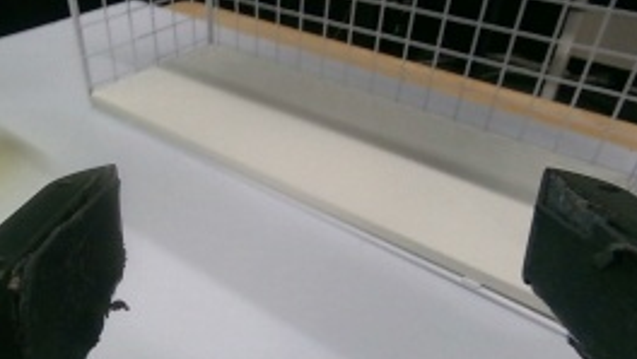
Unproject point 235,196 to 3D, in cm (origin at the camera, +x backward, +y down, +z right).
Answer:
(-35.3, 1.1, -5.7)

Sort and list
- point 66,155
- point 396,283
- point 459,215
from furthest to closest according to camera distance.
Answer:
point 66,155 > point 459,215 > point 396,283

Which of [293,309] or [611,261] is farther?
[293,309]

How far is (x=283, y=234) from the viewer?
326mm

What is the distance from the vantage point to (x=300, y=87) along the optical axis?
0.464 metres

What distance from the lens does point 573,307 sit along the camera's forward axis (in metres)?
0.085

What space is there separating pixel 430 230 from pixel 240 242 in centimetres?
11.4

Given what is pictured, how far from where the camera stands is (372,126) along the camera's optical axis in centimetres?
41.6

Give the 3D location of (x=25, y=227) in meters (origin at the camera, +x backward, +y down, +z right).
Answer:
(-0.073, 0.007, -0.043)

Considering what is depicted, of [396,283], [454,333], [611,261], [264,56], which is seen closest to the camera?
[611,261]

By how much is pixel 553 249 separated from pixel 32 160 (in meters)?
0.373

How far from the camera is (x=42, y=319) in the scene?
0.223ft

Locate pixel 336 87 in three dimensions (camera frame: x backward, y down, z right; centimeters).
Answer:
(-46.6, -8.1, 1.5)

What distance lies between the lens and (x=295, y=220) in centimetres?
33.8

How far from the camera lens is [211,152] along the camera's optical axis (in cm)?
37.3

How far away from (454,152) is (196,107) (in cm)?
20.4

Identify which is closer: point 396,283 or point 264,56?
point 396,283

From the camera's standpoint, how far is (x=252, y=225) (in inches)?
13.00

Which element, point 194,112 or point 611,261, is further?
point 194,112

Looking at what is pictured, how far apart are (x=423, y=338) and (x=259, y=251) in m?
0.104

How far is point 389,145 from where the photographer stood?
393 millimetres

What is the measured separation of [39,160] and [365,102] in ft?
0.857
